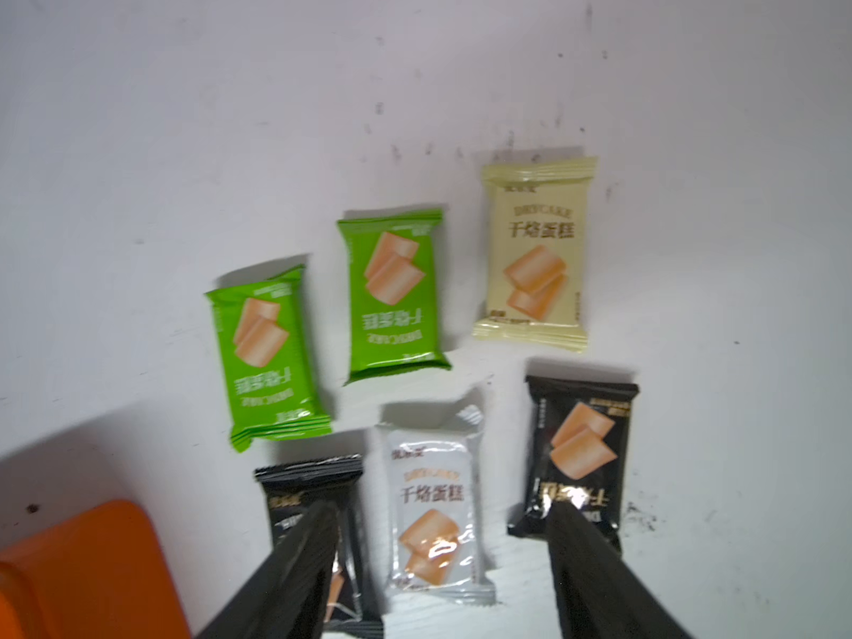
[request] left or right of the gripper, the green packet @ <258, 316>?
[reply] Left.
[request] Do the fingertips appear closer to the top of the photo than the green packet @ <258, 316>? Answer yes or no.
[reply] No.
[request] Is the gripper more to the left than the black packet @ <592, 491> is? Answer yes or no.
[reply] Yes.
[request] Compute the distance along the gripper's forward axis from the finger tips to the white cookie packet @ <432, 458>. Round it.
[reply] 6 centimetres.
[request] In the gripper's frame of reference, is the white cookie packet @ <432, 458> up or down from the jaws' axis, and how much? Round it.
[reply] 5 centimetres down.
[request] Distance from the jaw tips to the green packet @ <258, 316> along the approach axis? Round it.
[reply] 10 centimetres.
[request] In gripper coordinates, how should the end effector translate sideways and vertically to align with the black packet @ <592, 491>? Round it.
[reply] 7 centimetres right, 5 centimetres down.
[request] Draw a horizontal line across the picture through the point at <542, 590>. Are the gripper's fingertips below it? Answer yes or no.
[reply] No.
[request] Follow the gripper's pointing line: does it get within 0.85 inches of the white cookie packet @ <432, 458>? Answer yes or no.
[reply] No.
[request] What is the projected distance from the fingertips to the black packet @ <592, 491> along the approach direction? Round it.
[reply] 5 centimetres.
